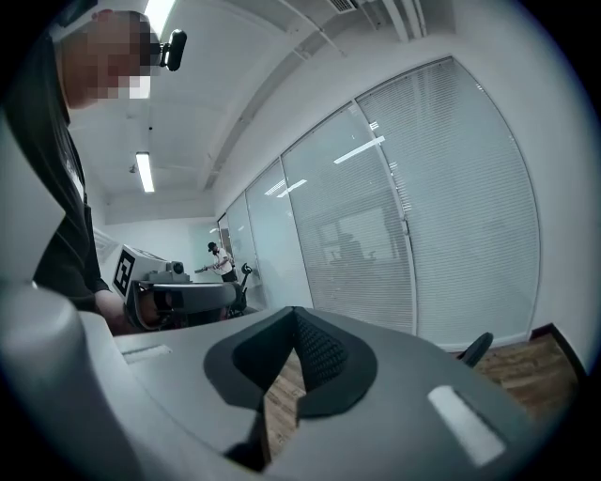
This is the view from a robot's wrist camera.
Quick one: depth of the spot at <334, 135>?
A) 125 cm
B) 253 cm
Answer: A) 125 cm
What's the as-the-crow-flies distance from the spot at <178, 179> to the spot at <231, 285>?
A) 451 cm
B) 840 cm
Answer: A) 451 cm
What's the camera's distance to the spot at <347, 271>?
A) 134 cm
B) 271 cm
Answer: A) 134 cm
Which has the lower depth value, the spot at <347, 231> or the spot at <178, 179>?
A) the spot at <347, 231>
B) the spot at <178, 179>
Answer: A) the spot at <347, 231>
For this photo, is the spot at <226, 146> or the spot at <231, 285> closer to the camera?
A) the spot at <226, 146>
B) the spot at <231, 285>
Answer: B) the spot at <231, 285>
What's the length of the vector from the spot at <347, 271> to the spot at <334, 135>?
A) 64 cm
B) 139 cm
Answer: B) 139 cm
Estimate depth: the spot at <253, 218>.
A) 172 cm
B) 246 cm
Answer: B) 246 cm
